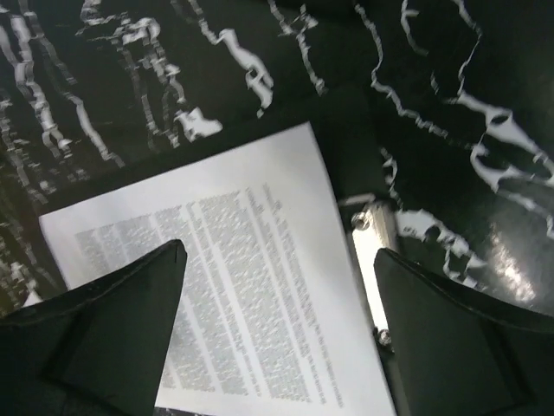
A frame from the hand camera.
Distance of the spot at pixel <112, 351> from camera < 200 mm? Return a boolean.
True
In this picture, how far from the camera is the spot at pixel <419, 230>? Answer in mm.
181
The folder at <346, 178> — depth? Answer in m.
0.191
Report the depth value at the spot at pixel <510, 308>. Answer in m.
0.081
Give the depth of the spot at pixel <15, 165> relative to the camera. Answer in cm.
32.9
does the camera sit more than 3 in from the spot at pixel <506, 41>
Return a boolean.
True
